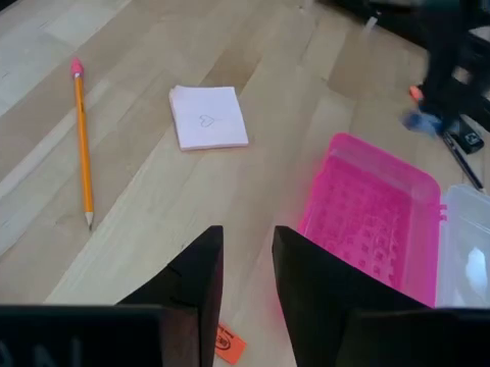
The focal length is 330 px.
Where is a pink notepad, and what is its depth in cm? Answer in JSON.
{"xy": [208, 118], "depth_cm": 36.4}
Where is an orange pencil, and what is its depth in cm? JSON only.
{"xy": [77, 66], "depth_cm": 36.0}
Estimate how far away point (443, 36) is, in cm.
21.7
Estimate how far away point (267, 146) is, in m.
0.377
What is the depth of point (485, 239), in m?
0.375
